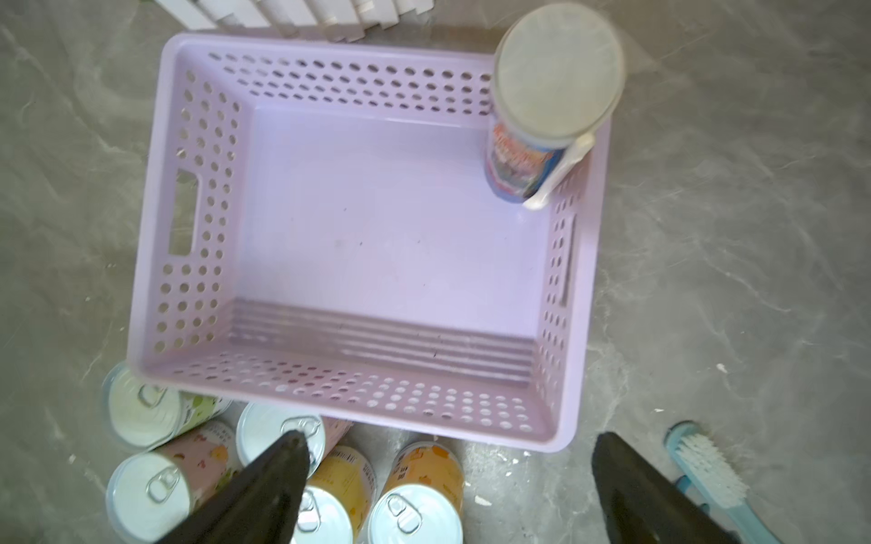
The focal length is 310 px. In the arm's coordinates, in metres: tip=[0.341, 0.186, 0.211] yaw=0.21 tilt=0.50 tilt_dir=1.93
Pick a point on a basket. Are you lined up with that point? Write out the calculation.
Basket: at (358, 291)
Spot straight below the gripper: (464, 336)
Offset right in the picture ≈ -0.106 m
Offset up in the picture ≈ 0.040 m
Picture right, in the arm's axes = (cos(yaw), sin(yaw)) = (cos(0.21), sin(0.21)) = (0.978, 0.208)
Picture up, in the arm's axes = (-sin(yaw), cos(yaw)) = (-0.208, 0.978)
Move = offset right × picture right + offset up × picture up = -0.106 × (0.978, 0.208) + 0.040 × (-0.208, 0.978) = (-0.112, 0.017) m
Target = tip + move = (0.341, 0.186) + (-0.112, 0.017) = (0.229, 0.203) m
Distance to move = √((-0.112)² + 0.017²) = 0.113 m
Lined up (within 0.02 m)? 0.113 ≥ 0.02, so no
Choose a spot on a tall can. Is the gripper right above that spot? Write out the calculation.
Tall can: at (264, 420)
Spot straight below the gripper: (464, 336)
Offset right in the picture ≈ -0.163 m
Offset up in the picture ≈ -0.058 m
Picture right, in the arm's axes = (cos(yaw), sin(yaw)) = (cos(0.21), sin(0.21)) = (0.978, 0.208)
Picture up, in the arm's axes = (-sin(yaw), cos(yaw)) = (-0.208, 0.978)
Move = offset right × picture right + offset up × picture up = -0.163 × (0.978, 0.208) + (-0.058) × (-0.208, 0.978) = (-0.147, -0.091) m
Target = tip + move = (0.341, 0.186) + (-0.147, -0.091) = (0.194, 0.095) m
Distance to move = √((-0.147)² + (-0.091)²) = 0.173 m
Lined up (within 0.02 m)? 0.173 ≥ 0.02, so no
